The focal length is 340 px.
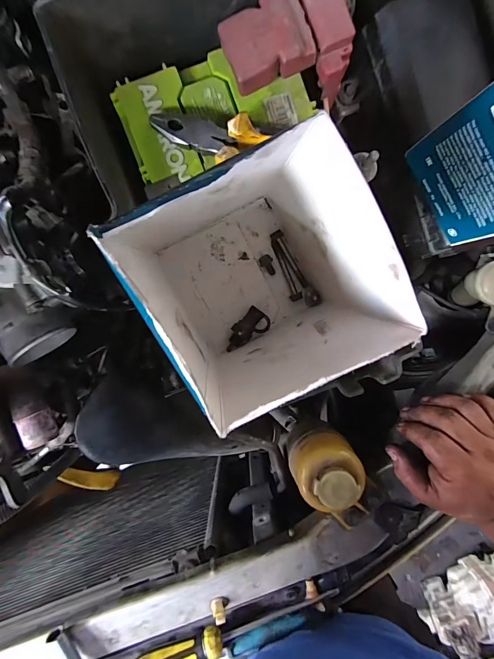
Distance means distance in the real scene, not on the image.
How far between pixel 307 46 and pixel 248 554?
0.49 metres

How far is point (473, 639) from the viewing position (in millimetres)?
1307

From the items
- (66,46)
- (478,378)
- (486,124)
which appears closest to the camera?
(486,124)

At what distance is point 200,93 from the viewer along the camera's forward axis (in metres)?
0.30

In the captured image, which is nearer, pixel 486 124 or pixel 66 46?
pixel 486 124

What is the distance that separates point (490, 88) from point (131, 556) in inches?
24.64

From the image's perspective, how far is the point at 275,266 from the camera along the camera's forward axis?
1.007ft

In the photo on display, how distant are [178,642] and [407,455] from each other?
12.98 inches

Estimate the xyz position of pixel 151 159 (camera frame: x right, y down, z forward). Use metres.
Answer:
(-0.083, -0.148, 0.299)

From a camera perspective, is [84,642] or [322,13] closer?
[322,13]

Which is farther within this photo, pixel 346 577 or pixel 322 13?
pixel 346 577

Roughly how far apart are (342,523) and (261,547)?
9.4cm

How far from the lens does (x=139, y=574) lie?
433 mm

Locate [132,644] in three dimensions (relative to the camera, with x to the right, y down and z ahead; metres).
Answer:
(-0.128, 0.351, 0.383)

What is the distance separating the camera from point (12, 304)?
12.66 inches

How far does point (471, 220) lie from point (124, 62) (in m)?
0.32

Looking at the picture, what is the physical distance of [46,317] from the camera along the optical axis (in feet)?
1.11

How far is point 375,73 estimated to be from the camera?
33.0cm

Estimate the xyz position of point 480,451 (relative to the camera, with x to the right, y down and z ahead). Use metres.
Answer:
(0.218, 0.114, 0.321)

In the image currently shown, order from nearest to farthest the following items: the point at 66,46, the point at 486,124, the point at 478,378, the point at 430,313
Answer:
the point at 486,124
the point at 66,46
the point at 478,378
the point at 430,313

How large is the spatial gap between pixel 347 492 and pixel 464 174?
30.1 cm

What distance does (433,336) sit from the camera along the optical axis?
0.55m

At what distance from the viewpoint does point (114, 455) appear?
38.3cm
